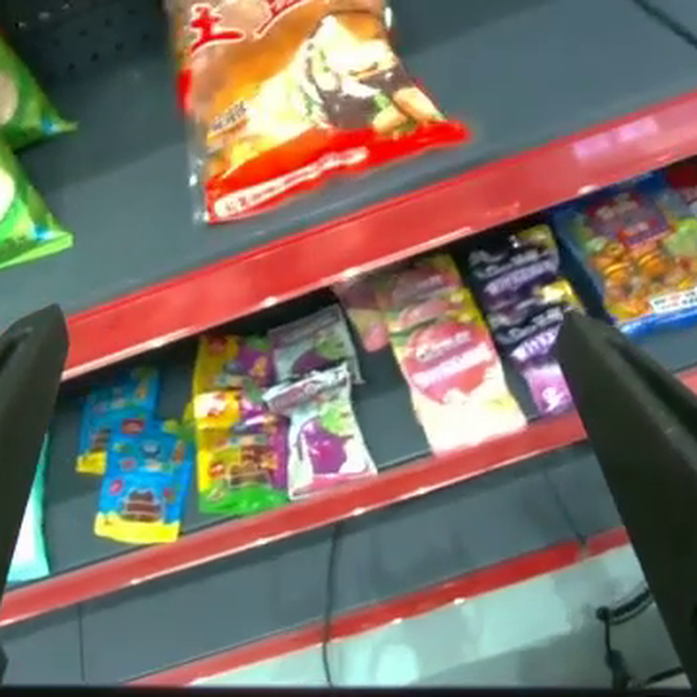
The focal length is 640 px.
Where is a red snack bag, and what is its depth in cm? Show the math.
Position in the image: (310, 107)
Endpoints: (187, 112), (406, 72)
Size in the image = √((406 − 187)² + (112 − 72)²) = 223 px
True size ≈ 14.7 cm
Depth = focal length × true size ÷ size in the image = 640 × 14.7 ÷ 223 = 42.2 cm
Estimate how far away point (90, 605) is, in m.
1.147
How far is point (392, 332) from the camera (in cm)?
80.3
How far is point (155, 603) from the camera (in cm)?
112.5
